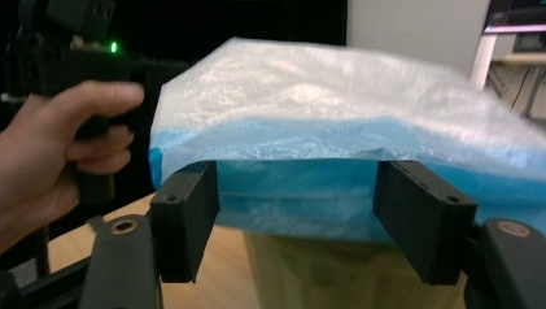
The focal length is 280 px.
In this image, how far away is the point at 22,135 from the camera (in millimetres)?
160

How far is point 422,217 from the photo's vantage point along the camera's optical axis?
8.1 centimetres

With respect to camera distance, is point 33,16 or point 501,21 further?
point 501,21

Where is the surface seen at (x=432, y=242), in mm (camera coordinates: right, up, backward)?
(44, -24, -77)

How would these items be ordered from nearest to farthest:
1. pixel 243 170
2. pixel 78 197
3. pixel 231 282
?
pixel 243 170
pixel 78 197
pixel 231 282

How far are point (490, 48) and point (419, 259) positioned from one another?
232.0 cm

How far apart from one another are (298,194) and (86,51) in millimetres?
148

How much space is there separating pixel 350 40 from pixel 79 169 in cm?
196.7

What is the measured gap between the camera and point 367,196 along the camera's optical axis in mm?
115

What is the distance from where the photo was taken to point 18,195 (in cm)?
16.6

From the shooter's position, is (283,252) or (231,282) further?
(231,282)

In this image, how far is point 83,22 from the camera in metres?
0.170

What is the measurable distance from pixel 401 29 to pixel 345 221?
1864mm

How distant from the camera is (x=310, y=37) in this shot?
155.5 centimetres

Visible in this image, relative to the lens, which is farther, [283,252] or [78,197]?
[78,197]

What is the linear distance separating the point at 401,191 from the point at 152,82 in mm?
166

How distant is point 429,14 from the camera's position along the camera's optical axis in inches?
61.05

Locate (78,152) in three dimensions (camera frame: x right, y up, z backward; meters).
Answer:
(-0.123, 0.001, -0.177)

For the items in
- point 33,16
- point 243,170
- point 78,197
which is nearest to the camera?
point 243,170

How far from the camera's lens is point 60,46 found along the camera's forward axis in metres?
0.159

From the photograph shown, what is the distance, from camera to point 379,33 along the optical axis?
174.8cm

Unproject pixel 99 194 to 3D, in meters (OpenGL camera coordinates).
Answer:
(-0.127, -0.029, -0.205)

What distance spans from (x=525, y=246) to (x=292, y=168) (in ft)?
0.267
